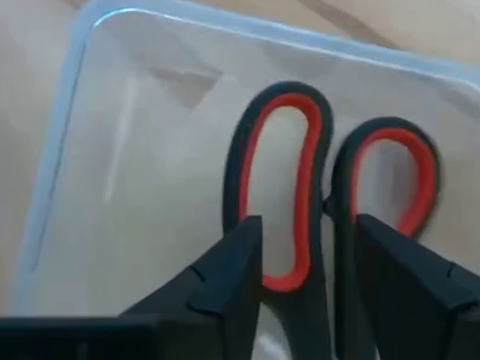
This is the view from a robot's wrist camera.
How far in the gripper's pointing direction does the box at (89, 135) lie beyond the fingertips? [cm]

8.6 cm ahead.

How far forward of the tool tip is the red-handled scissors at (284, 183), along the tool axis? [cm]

About 5.1 cm along the axis.

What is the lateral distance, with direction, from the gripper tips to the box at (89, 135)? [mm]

102 mm to the left to line up with the box at (89, 135).

